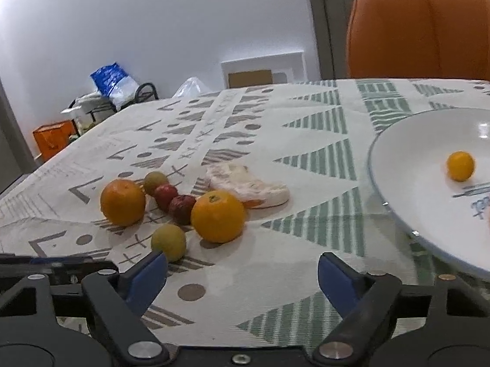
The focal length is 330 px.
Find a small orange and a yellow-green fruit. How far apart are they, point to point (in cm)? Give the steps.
Small orange: pixel (218, 214), depth ≈ 21.9 cm
Yellow-green fruit: pixel (170, 237), depth ≈ 21.8 cm
Difference across the image ≈ 3.8 cm
Depth difference = 21.9 − 21.8 = 0.1 cm
Total distance = √(difference across the image² + depth difference²) = √(3.8² + 0.1²) = 3.8 cm
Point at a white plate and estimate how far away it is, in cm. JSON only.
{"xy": [446, 214], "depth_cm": 19.5}
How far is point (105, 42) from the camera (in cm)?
183.4
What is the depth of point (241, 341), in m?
0.158
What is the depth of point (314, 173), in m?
0.276
